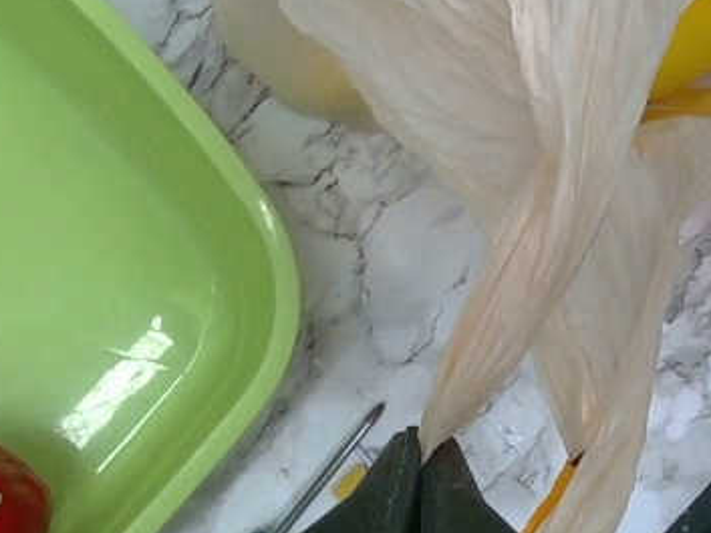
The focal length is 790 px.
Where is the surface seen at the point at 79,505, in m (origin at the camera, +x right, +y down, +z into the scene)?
(-0.113, 0.099, 0.331)

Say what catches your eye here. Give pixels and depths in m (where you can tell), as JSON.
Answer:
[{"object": "yellow fruit", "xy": [709, 33], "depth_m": 0.337}, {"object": "film", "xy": [504, 306]}, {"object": "bag", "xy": [554, 105], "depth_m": 0.138}, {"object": "tray", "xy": [13, 226], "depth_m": 0.346}]

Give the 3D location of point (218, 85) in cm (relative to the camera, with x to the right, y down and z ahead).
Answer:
(-5.8, -7.8, 36.5)

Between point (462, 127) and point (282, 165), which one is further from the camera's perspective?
point (282, 165)

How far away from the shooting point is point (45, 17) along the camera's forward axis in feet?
1.008

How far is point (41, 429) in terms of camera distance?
1.099 feet

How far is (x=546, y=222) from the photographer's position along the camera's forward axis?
134 millimetres

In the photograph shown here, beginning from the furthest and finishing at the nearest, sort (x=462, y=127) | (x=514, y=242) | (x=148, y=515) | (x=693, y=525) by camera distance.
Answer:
(x=693, y=525) → (x=148, y=515) → (x=462, y=127) → (x=514, y=242)

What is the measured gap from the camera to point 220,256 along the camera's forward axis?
0.343 meters

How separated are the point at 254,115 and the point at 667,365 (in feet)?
0.737

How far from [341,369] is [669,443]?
163 mm

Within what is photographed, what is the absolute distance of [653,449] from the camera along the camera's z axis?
0.359 meters

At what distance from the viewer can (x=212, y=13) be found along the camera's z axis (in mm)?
370

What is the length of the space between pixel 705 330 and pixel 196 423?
0.243 metres

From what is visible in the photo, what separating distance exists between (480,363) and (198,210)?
0.219 m

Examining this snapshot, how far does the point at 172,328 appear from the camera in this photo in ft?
1.133

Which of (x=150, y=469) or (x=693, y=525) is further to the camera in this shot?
(x=693, y=525)

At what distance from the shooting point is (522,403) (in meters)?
0.357
